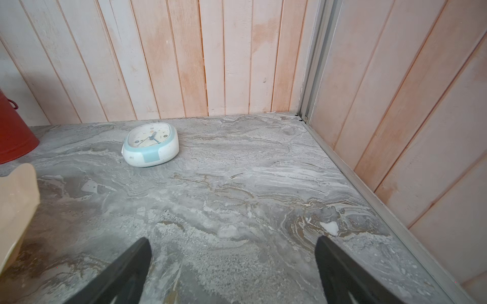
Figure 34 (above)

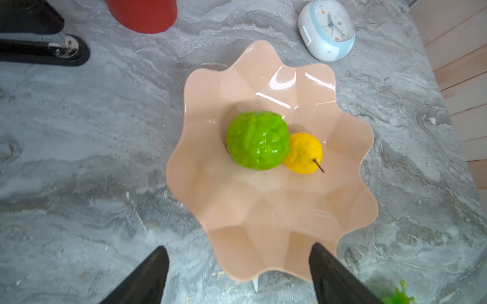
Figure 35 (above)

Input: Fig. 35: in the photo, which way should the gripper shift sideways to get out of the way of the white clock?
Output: Left.
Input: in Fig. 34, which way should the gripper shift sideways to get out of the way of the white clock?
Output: Right.
